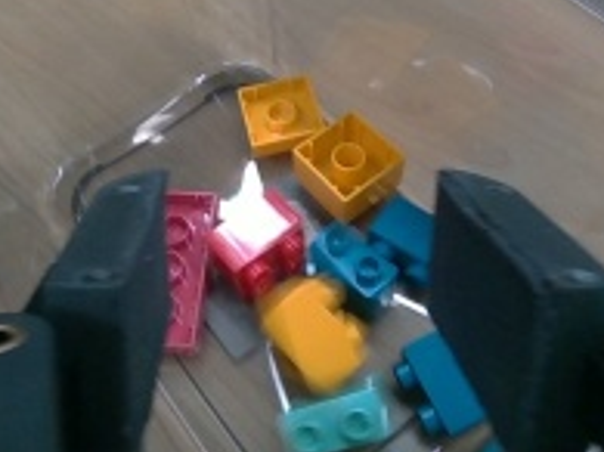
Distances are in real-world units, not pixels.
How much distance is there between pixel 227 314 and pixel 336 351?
0.162ft

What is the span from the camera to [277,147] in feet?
0.92

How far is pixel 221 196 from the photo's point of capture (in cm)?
28.9

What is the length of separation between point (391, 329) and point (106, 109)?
0.542ft

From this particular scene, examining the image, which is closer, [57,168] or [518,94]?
[518,94]

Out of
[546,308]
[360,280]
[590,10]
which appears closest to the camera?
[546,308]

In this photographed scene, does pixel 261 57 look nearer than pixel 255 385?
No

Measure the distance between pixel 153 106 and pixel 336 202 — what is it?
111mm

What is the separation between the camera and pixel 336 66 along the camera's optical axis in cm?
28.5

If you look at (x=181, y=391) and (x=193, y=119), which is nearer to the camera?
(x=181, y=391)

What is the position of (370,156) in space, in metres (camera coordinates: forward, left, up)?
(0.268, -0.026, 0.028)

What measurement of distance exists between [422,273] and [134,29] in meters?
0.16

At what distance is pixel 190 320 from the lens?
24.7 cm

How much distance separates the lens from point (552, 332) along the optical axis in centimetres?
7.4

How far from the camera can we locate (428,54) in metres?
0.22

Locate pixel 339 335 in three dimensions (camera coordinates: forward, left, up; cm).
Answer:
(23.7, -1.2, -3.8)

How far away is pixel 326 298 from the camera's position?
24.2 centimetres

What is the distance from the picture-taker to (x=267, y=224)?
0.795ft

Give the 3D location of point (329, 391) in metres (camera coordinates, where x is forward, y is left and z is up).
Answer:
(0.247, -0.009, -0.059)

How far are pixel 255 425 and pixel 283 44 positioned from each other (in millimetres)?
170

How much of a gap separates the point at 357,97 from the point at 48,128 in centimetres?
13.9

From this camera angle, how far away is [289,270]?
256mm

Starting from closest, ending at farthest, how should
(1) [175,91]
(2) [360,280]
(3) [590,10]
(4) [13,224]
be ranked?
(3) [590,10] < (2) [360,280] < (4) [13,224] < (1) [175,91]
